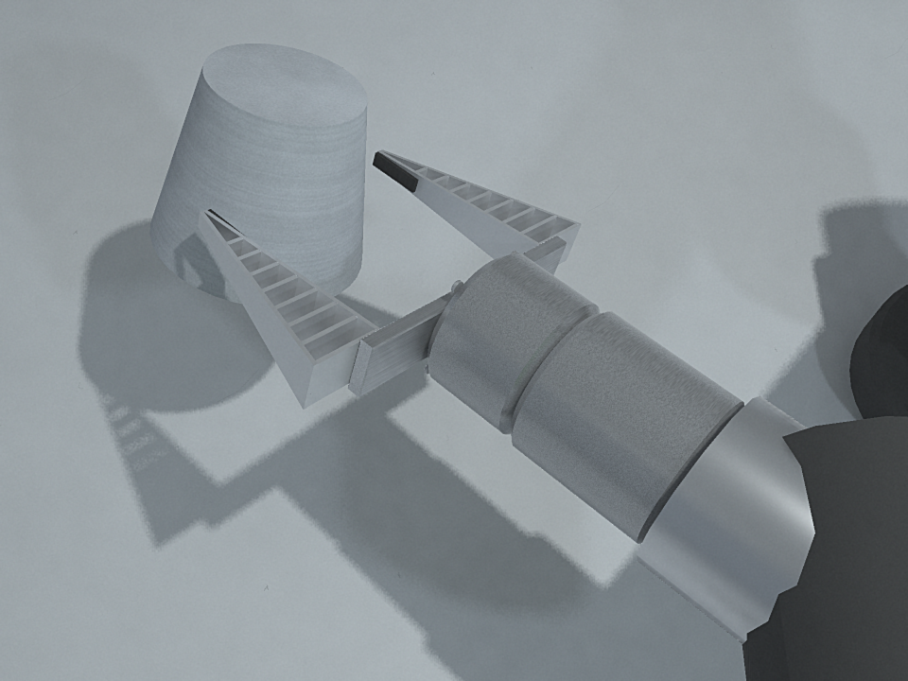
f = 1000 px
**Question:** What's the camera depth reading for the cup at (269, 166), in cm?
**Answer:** 37.0cm

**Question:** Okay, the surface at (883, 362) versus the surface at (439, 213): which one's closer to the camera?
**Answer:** The surface at (439, 213)

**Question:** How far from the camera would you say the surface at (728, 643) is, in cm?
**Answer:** 48.9cm

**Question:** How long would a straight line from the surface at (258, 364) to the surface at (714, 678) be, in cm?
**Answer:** 28.7cm

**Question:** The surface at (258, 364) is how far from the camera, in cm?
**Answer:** 55.4cm

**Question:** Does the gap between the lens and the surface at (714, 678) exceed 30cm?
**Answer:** Yep

